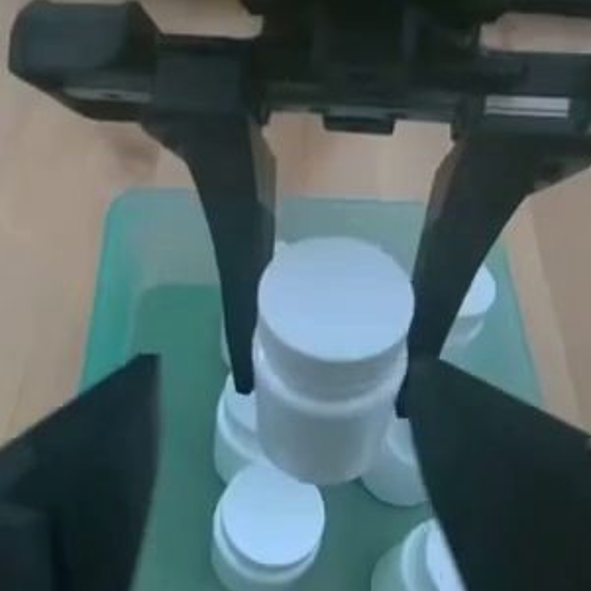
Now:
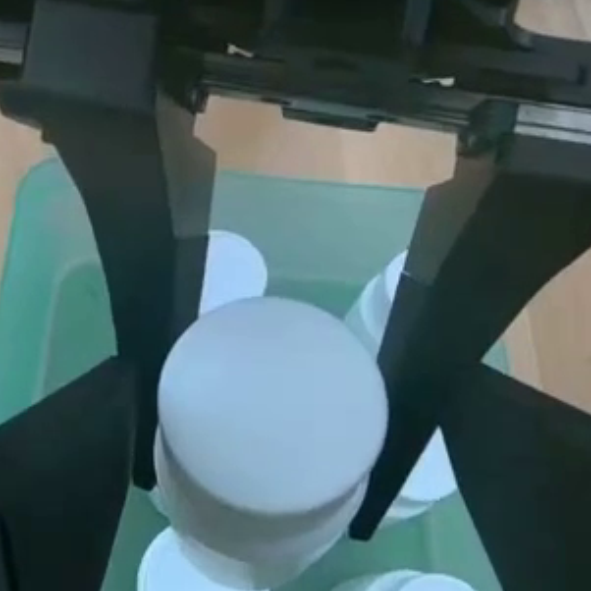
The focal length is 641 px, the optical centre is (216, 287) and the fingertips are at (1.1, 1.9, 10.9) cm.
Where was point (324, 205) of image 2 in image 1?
[365, 217]
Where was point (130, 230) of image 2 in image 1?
[229, 201]
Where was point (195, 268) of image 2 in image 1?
[270, 233]
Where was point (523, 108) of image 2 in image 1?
[489, 98]
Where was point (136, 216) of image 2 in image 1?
[233, 190]
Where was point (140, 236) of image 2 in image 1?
[236, 204]
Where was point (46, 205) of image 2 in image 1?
[129, 227]
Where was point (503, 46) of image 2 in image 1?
[470, 58]
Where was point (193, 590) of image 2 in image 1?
[268, 496]
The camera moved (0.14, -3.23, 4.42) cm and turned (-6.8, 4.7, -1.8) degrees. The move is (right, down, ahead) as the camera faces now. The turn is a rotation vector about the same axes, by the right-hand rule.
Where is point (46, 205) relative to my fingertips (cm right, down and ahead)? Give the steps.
Same point in image 1: (129, 227)
Lens distortion: small
With the camera's turn undone = (129, 227) rotated by (6.8, -4.7, 1.8) degrees = (76, 144)
Disparity in y = 144 − 205 = -61 px
Pixels from centre = 144 − 287 = -143 px
Depth = (focal length × move down − pixels from centre × move ahead) ÷ disparity = (641 × (-3.23) − (-143) × 4.42) ÷ (-61) = (-2070.43 − (-632.06)) ÷ (-61) = -1438.37 ÷ (-61) = 23.6 cm
Right of the camera = (x − centre x) × depth ÷ focal length = (46 − 216) × 23.6 ÷ 641 = -6.3 cm
Down from the camera = (y − centre y) × depth ÷ focal length = (205 − 287) × 23.6 ÷ 641 = -3.0 cm
Offset = (right, down, depth) − fingertips = (-6.3, -3.0, 23.6) − (1.1, 1.9, 10.9) = (-7.4, -4.9, 12.7) cm
Is that point where the fingertips would close? no
